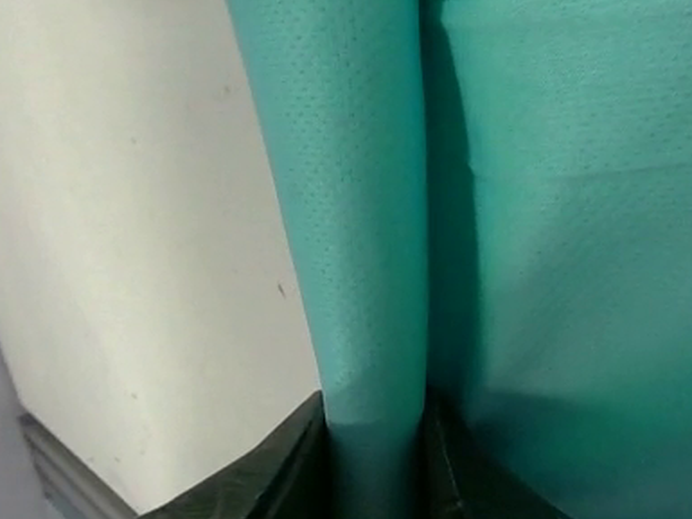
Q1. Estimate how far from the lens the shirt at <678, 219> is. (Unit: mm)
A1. 93 mm

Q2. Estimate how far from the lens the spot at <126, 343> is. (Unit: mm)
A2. 300 mm

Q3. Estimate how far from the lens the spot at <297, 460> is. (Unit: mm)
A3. 104 mm

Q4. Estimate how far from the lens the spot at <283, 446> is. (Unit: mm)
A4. 110 mm

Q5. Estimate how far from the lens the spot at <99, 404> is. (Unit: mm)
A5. 367 mm

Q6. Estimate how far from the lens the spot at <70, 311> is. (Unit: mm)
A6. 353 mm

